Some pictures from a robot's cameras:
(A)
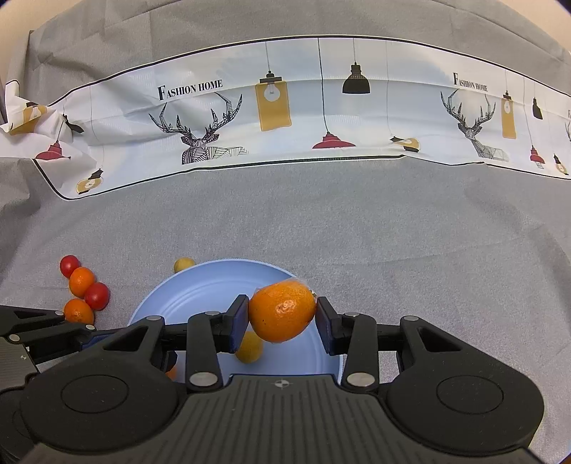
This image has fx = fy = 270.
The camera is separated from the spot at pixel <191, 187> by 0.393 m.
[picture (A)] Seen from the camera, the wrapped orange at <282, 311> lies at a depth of 0.127 m.
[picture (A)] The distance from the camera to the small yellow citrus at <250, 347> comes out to 0.209 m.
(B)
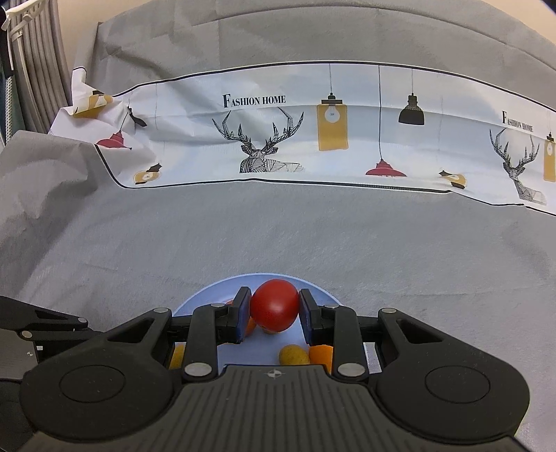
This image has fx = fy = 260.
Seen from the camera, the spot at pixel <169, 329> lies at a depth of 0.086 m.
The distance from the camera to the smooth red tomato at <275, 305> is 0.133 m.
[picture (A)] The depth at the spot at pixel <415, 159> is 0.422 m.
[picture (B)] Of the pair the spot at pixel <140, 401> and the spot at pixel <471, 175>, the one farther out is the spot at pixel <471, 175>.
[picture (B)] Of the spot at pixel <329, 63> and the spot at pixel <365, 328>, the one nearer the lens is the spot at pixel <365, 328>.
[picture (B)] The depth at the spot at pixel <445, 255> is 0.300 m.
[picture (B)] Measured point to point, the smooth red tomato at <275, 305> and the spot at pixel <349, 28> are 0.518 m apart.
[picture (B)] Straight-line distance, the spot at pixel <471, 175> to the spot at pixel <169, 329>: 0.582 m.
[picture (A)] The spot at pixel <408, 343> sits 0.074 m from the camera.
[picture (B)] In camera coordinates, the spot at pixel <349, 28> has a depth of 0.371 m.
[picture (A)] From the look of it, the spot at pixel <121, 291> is 0.275 m from the camera.
